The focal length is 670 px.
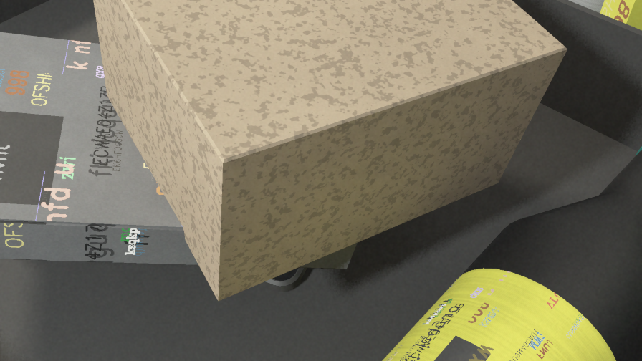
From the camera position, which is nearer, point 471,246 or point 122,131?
point 122,131

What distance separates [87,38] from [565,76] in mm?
326

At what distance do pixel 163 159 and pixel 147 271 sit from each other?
101 millimetres

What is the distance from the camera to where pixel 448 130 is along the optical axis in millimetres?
257

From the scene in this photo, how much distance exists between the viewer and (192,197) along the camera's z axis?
0.800 ft

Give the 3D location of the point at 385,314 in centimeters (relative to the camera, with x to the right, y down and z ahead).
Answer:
(3.2, 6.5, 32.9)

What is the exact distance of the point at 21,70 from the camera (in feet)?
1.059

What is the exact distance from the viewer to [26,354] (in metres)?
0.314

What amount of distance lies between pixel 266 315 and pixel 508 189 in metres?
0.157

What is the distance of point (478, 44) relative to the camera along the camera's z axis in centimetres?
25.3

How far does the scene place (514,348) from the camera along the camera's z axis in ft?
0.762

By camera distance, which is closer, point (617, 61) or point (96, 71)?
point (96, 71)

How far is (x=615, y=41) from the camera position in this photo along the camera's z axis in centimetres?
37.5

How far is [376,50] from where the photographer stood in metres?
0.242

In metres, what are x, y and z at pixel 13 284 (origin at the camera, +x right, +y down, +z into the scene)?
(-0.155, 0.052, 0.340)

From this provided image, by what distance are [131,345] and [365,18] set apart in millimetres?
185

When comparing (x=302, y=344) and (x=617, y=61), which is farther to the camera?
(x=617, y=61)
